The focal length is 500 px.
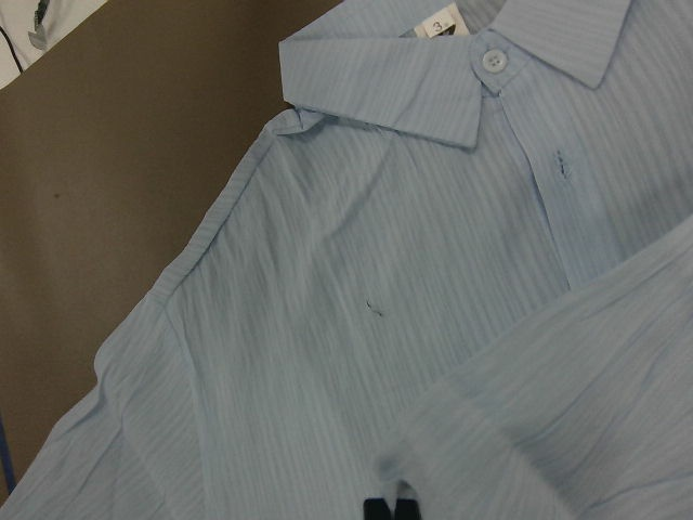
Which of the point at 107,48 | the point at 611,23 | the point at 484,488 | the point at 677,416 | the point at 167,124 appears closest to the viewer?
the point at 484,488

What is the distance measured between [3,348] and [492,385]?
374 millimetres

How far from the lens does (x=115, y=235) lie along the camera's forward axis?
1.172 feet

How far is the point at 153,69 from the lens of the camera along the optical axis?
0.36 metres

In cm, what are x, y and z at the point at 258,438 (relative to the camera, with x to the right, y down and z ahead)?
(-5.4, 10.8, 30.1)

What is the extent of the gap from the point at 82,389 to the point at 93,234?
0.365ft

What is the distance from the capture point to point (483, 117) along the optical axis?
0.27m

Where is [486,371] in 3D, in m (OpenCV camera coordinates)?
(0.061, 0.050, 0.221)

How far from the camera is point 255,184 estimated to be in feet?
1.04

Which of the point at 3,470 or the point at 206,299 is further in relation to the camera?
the point at 3,470

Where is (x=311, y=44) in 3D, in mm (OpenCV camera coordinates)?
(-22, -130, 306)

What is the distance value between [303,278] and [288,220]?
1.48 inches

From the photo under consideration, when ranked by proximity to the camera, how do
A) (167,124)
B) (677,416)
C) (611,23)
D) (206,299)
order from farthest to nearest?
(167,124) → (206,299) → (611,23) → (677,416)

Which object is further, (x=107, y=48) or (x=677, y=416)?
(x=107, y=48)

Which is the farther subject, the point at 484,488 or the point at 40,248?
the point at 40,248

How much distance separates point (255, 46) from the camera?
32.6 centimetres

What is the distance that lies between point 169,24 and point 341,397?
0.28m

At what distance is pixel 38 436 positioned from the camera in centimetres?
36.9

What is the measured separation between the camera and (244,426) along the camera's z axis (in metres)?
0.30

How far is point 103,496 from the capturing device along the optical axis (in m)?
0.34

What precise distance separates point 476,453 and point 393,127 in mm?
175

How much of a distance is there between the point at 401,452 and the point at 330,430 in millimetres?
95

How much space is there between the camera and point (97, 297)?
35.9 centimetres
